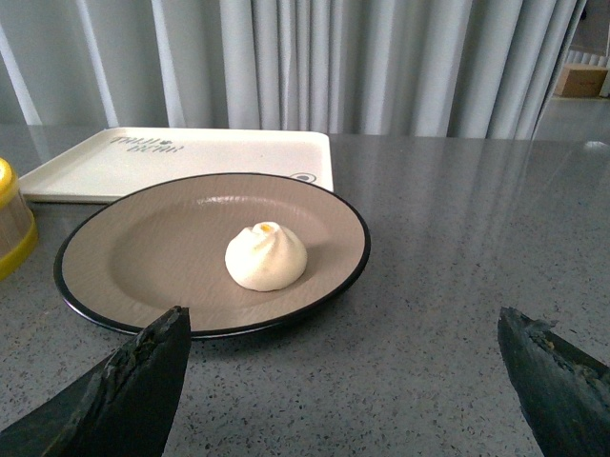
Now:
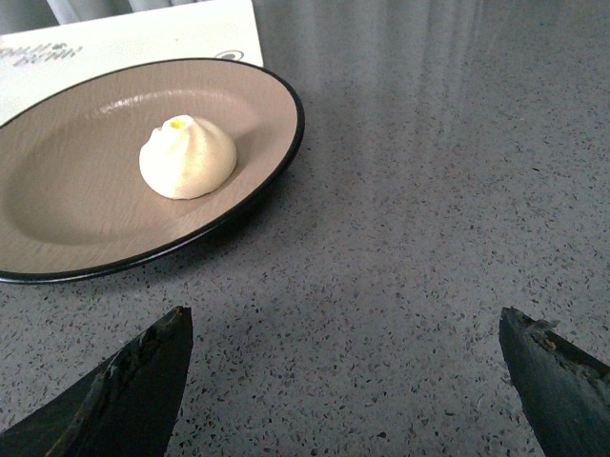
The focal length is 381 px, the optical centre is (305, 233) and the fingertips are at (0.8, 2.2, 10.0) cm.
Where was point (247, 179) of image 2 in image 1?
[316, 285]
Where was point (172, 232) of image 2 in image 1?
[243, 318]
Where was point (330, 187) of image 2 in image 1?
[380, 307]
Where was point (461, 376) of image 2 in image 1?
out of view
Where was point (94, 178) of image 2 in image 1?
[180, 256]
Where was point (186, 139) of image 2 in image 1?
[271, 241]
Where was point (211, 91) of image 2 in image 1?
[290, 205]
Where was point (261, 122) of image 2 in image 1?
[331, 239]
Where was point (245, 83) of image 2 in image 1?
[321, 204]
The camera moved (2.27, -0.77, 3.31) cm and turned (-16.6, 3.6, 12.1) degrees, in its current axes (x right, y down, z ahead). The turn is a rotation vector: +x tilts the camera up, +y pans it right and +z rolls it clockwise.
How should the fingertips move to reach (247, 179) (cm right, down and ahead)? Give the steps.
Match in image 1: (316, 285)
Lens distortion: small
Corrected for the turn = (316, 285) rotated by (16.6, -3.6, -12.1) degrees = (291, 174)
Parallax in x = 291 - 247 = 44 px
Pixels from centre = 291 - 305 = -14 px
Depth = (focal length × move right - pixels from centre × move ahead) / parallax = (381 × 2.27 - (-14) × 3.31) / 44 = (864.87 - (-46.34)) / 44 = 911.21 / 44 = 20.7 cm
Right of the camera = (x - centre x) × depth / focal length = (247 - 305) × 20.7 / 381 = -3.2 cm
Down from the camera = (y - centre y) × depth / focal length = (179 - 233) × 20.7 / 381 = -2.9 cm
From the fingertips = (right, down, depth) - fingertips = (-3.2, -2.9, 20.7) - (0.8, 2.2, 10.0) = (-4.0, -5.1, 10.7) cm
Between the fingers? no
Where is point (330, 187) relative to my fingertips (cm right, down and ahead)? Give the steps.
Match in image 1: (380, 307)
Lens distortion: small
Corrected for the turn = (380, 307) rotated by (16.6, -3.6, -12.1) degrees = (357, 182)
Parallax in x = 357 - 330 = 27 px
Pixels from centre = 357 - 305 = 52 px
Depth = (focal length × move right - pixels from centre × move ahead) / parallax = (381 × 2.27 - 52 × 3.31) / 27 = (864.87 - 172.12) / 27 = 692.75 / 27 = 25.7 cm
Right of the camera = (x - centre x) × depth / focal length = (330 - 305) × 25.7 / 381 = 1.7 cm
Down from the camera = (y - centre y) × depth / focal length = (187 - 233) × 25.7 / 381 = -3.1 cm
From the fingertips = (right, down, depth) - fingertips = (1.7, -3.1, 25.7) - (0.8, 2.2, 10.0) = (0.9, -5.3, 15.7) cm
Between the fingers? no
